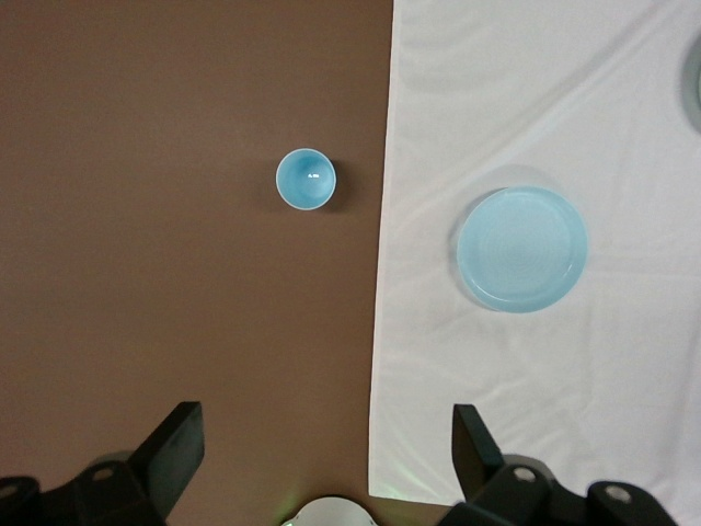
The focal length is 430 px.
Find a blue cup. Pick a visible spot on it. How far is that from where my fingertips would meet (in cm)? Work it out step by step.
Where the fingertips would meet: at (327, 428), depth ≈ 16.4 cm
Blue cup: at (305, 179), depth ≈ 60.8 cm
Forward = object depth − fingertip depth = 60.8 − 16.4 = 44.4 cm
Right of the fingertips ≈ -6.0 cm
Down from the fingertips ≈ -18.9 cm
Straight-line distance = √(forward² + right² + down²) = √(44.4² + (-6.0)² + (-18.9)²) = 48.6 cm
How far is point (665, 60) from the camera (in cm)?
56.4
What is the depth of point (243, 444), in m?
0.698
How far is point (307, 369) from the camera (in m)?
0.669
